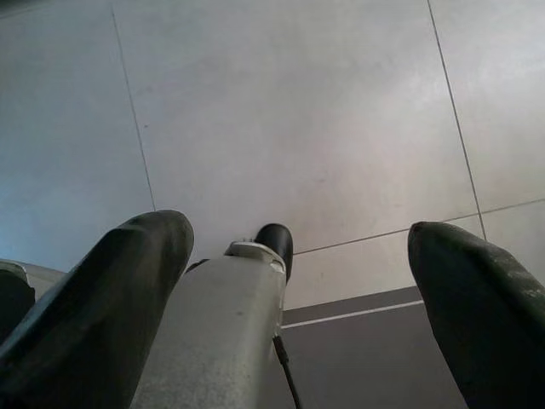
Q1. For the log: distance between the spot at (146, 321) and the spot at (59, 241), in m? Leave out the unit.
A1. 0.687

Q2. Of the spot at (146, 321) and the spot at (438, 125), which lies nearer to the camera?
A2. spot at (146, 321)

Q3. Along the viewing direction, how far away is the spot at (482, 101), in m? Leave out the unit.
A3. 0.594

